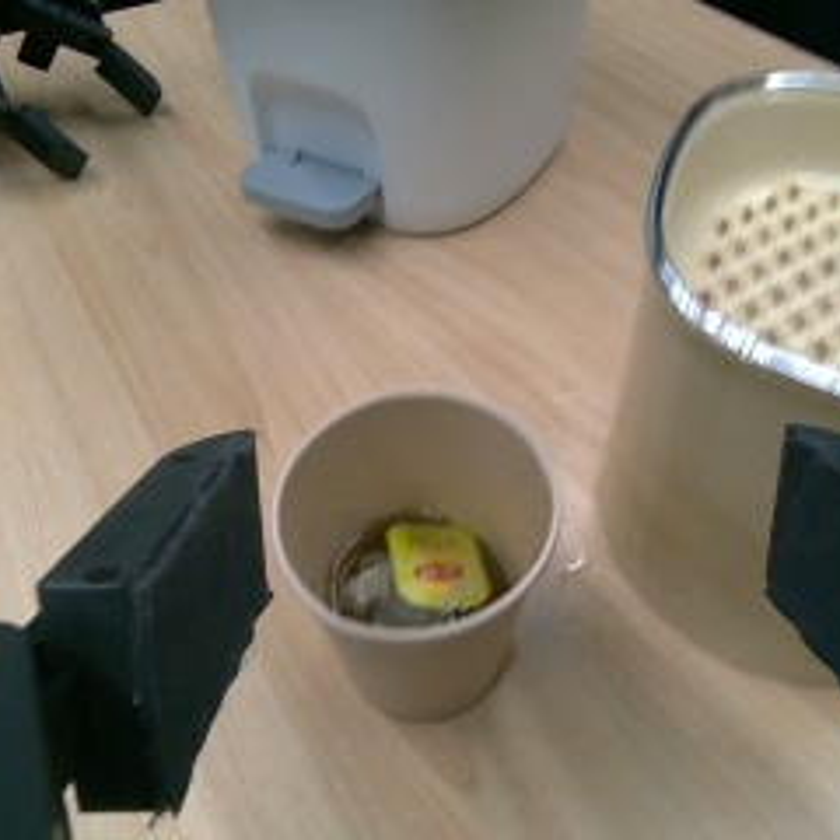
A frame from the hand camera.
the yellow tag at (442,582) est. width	27 millimeters
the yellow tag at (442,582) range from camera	228 millimeters
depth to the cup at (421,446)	225 millimeters
